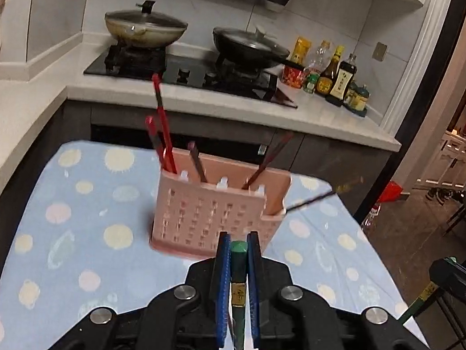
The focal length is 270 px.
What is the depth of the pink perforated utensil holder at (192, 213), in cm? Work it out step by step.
Real span ≈ 17.7 cm
Edge pixels: (156, 197), (281, 222)
Apparent span = √((281 − 156)² + (222 − 197)²) = 127 px
Distance = focal length × real span ÷ apparent span = 270 × 17.7 ÷ 127 = 37.6 cm
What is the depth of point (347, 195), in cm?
122.2
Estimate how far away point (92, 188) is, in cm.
44.4
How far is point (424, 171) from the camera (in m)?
2.645
